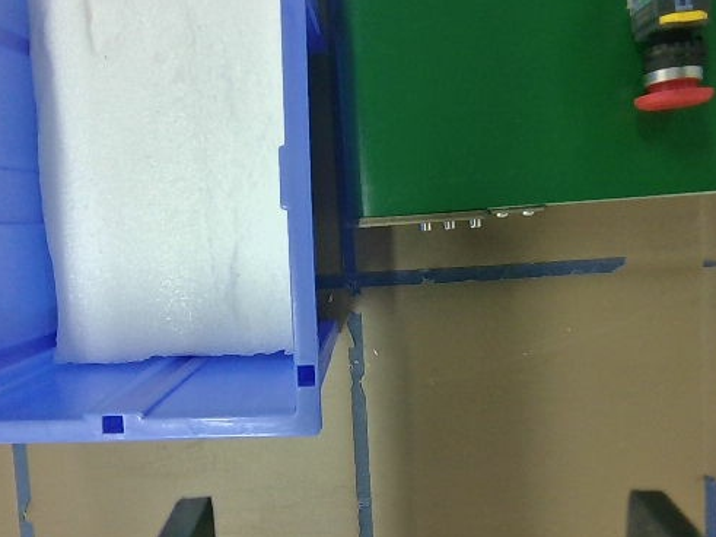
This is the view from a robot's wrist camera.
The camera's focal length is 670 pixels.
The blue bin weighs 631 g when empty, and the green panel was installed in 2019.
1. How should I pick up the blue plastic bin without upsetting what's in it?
Grip it firmly by its rigid walls and keep it level so the white padding inside stays put.
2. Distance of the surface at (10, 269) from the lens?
15.9 inches
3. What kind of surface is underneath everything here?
A brown, cardboard-like surface with blue tape
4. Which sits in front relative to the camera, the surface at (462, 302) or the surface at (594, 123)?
the surface at (594, 123)
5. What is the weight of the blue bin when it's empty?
The blue bin weighs 631 g when empty.
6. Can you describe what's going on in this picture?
A blue plastic bin lined with a white, foam-like sheet sits beside a green panel that has a red mushroom-shaped button on it. Below them is a brown surface marked with strips of blue tape. Two dark tips, probably the gripper's fingers, poke in at the bottom edge.
